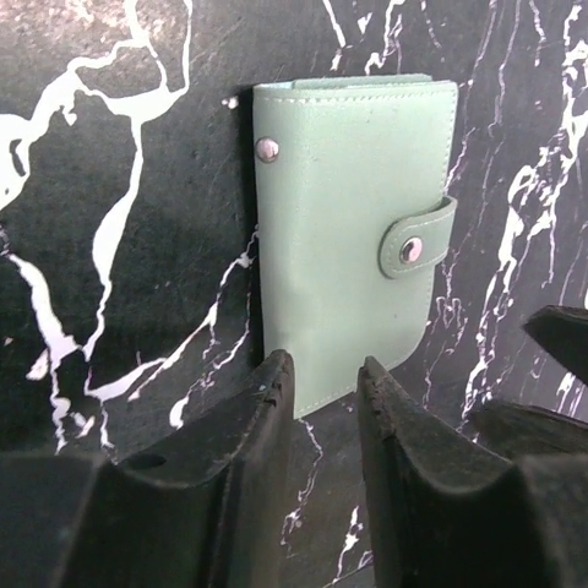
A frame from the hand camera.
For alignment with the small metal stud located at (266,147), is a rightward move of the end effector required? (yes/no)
no
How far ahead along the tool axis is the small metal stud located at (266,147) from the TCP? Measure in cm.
4.0
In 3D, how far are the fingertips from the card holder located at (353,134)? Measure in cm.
6.5
